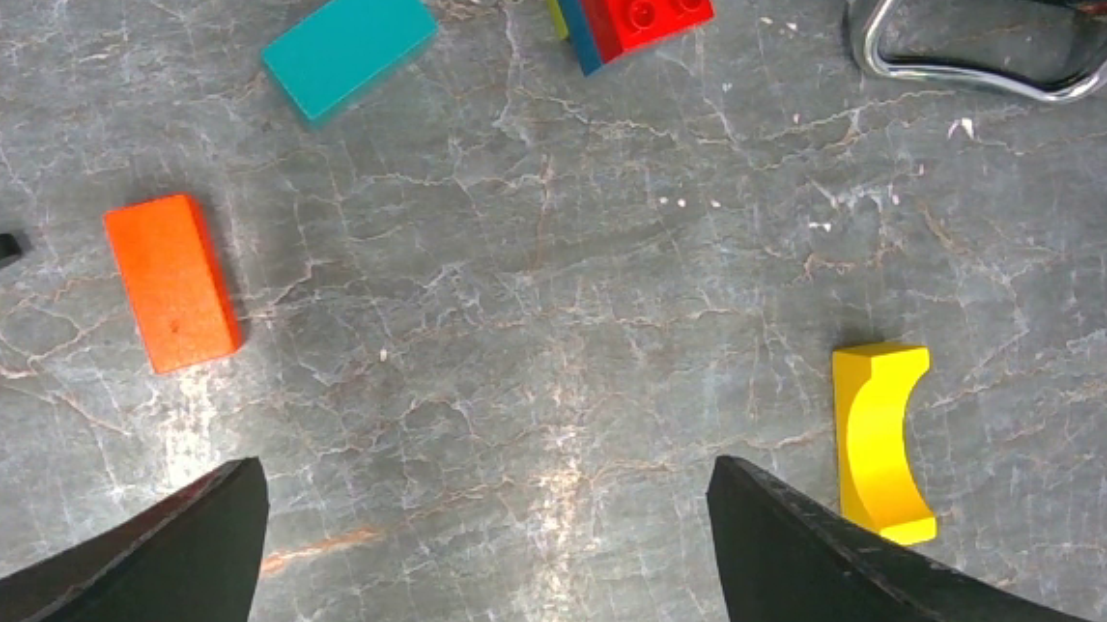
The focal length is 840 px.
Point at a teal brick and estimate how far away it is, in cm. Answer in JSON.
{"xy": [368, 29], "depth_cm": 25.4}
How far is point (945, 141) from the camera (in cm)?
32.8
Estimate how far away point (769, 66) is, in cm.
30.9
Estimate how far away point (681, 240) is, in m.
0.310
